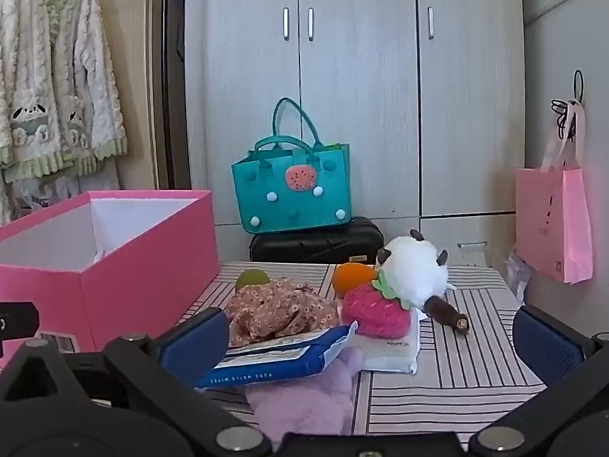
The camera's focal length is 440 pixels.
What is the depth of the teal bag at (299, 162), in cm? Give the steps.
Actual span: about 29.4 cm
Endpoints: (232, 169), (349, 157)
Span in the image = sqrt((349 - 232)^2 + (169 - 157)^2) = 118 px
Depth = focal length * actual span / span in the image = 440 * 29.4 / 118 = 109.6 cm
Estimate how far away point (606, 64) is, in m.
0.807
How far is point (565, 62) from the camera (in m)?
1.019
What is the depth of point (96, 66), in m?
1.077
